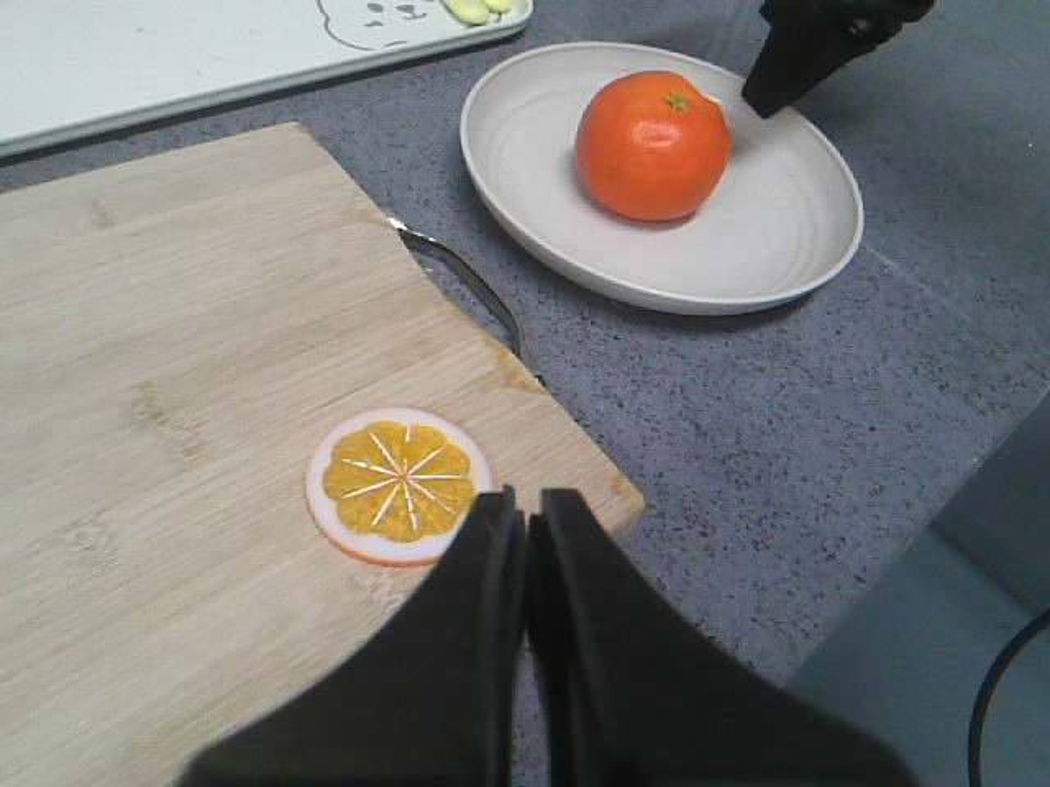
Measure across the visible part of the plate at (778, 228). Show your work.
True size ≈ 19.6 cm
Edge pixels: (461, 114), (857, 246)
Apparent size = sqrt((857 - 461)^2 + (246 - 114)^2) = 417 px
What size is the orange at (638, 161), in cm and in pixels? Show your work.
True size ≈ 6.7 cm
Edge pixels: (602, 206), (696, 90)
Apparent size = sqrt((696 - 602)^2 + (206 - 90)^2) = 149 px
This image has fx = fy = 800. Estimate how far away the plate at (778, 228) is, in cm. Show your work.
Distance = focal length * true size / apparent size = 800 * 19.6 / 417 = 37.6 cm
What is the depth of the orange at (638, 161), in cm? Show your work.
Distance = focal length * true size / apparent size = 800 * 6.7 / 149 = 36.0 cm
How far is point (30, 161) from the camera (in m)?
0.35
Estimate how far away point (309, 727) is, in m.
0.06
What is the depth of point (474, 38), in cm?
46.9
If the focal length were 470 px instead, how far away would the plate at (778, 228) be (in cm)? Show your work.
Distance = focal length * true size / apparent size = 470 * 19.6 / 417 = 22.1 cm
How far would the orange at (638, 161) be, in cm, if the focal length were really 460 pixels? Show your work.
Distance = focal length * true size / apparent size = 460 * 6.7 / 149 = 20.7 cm
